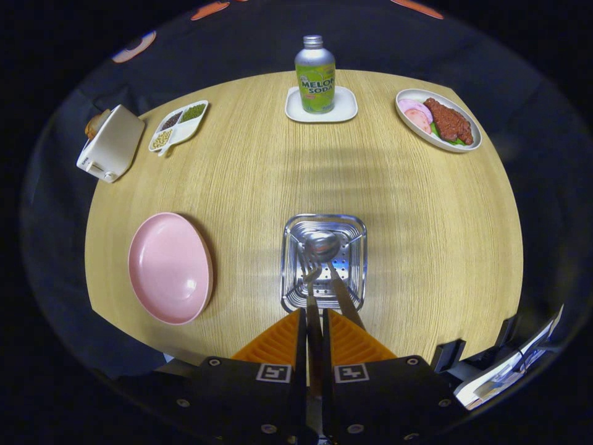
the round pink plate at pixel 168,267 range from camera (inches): 11.6
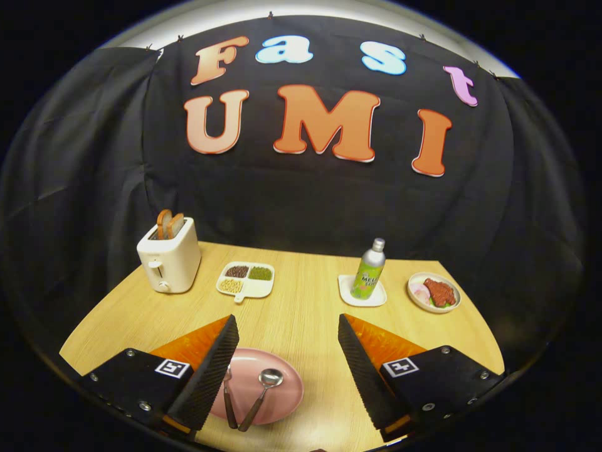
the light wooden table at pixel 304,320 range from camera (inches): 17.1
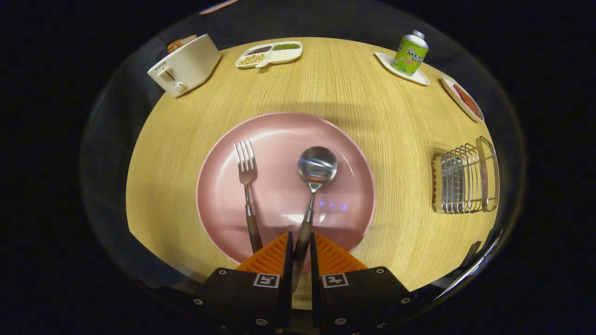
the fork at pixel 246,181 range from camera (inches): 7.2
